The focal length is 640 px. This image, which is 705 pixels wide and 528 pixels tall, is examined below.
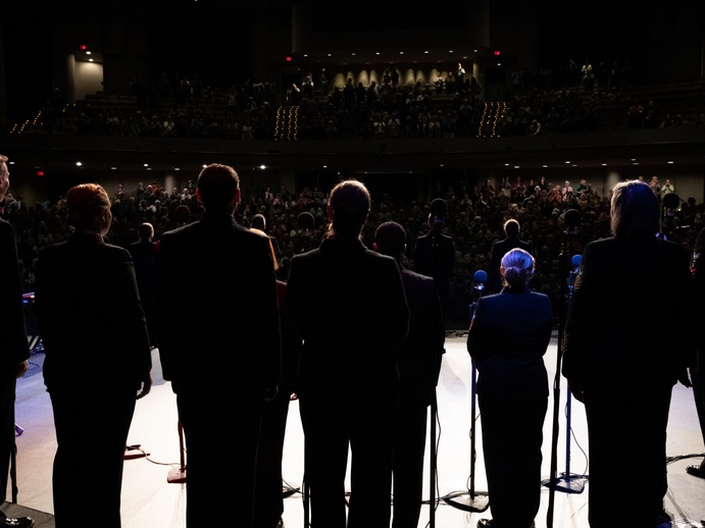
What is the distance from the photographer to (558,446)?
462 cm

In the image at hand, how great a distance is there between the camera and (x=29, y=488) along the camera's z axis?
3885 mm

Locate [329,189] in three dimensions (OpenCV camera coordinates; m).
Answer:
(-0.77, -2.47, 21.00)

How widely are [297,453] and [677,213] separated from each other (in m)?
12.0

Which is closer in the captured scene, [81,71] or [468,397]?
[468,397]

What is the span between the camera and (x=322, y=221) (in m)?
14.9

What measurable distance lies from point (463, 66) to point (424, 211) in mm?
11899

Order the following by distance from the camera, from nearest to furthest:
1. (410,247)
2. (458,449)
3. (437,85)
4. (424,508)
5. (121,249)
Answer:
1. (121,249)
2. (424,508)
3. (458,449)
4. (410,247)
5. (437,85)

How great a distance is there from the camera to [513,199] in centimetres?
1709

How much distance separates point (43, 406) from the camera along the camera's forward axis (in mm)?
5676

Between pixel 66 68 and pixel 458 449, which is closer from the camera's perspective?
pixel 458 449

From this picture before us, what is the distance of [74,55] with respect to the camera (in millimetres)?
23296

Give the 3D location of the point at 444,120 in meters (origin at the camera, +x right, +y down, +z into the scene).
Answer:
(2.72, -4.24, 18.90)

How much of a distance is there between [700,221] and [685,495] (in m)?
11.0

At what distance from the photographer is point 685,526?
10.8 ft

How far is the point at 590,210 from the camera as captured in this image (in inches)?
527

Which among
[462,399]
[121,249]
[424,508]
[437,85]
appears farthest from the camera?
[437,85]

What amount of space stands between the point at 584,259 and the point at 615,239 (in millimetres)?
146

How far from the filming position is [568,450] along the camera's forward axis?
3.83 m

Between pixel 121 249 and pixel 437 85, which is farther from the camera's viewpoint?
pixel 437 85

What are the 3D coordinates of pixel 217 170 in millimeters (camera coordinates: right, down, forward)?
(-518, -360, 2458)

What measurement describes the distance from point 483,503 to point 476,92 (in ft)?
64.1

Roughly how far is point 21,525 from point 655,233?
308cm
